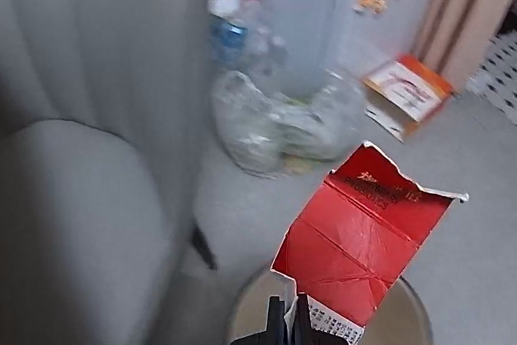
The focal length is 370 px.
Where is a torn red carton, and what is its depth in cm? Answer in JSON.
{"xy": [366, 220], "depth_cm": 14.1}
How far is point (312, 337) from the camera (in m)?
0.099
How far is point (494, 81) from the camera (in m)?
1.327
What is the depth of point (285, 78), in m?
0.900
